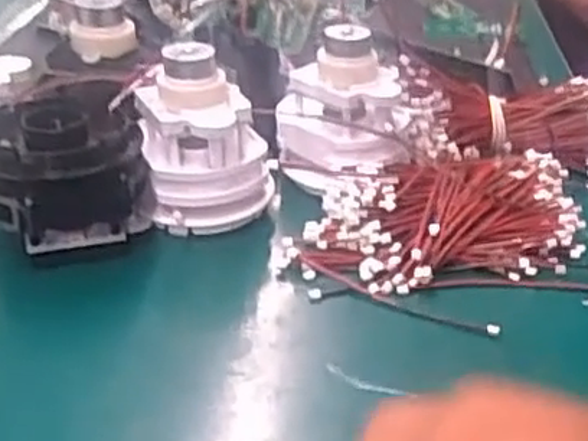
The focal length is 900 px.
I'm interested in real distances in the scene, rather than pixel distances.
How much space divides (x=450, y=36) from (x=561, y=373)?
393 mm

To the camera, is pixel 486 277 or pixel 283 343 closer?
pixel 283 343

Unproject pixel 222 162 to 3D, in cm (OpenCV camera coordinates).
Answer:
(-3.1, -2.7, 44.0)

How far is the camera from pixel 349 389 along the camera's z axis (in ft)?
1.172

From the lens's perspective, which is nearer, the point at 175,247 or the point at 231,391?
the point at 231,391

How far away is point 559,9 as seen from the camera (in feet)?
3.107

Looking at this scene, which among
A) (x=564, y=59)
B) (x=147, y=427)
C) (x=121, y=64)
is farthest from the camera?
(x=564, y=59)

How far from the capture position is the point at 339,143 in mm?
472

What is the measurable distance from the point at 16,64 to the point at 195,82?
0.102 meters

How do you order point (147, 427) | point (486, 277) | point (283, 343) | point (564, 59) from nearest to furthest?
point (147, 427) < point (283, 343) < point (486, 277) < point (564, 59)

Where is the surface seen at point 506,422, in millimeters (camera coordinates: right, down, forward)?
(29, 28, 119)

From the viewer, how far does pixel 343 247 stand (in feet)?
1.444

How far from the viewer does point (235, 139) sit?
1.442 ft

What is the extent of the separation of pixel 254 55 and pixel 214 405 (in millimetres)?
228

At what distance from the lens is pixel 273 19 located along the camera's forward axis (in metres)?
0.697

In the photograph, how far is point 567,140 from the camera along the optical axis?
50.8cm

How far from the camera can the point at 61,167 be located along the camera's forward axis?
0.405 m

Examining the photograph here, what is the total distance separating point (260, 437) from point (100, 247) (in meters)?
0.144

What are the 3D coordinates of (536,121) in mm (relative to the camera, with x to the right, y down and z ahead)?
(140, -58, 512)

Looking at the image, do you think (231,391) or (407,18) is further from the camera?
(407,18)

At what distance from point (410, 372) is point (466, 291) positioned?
6.4cm

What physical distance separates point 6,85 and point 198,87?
0.093m

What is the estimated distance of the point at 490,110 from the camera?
0.513m
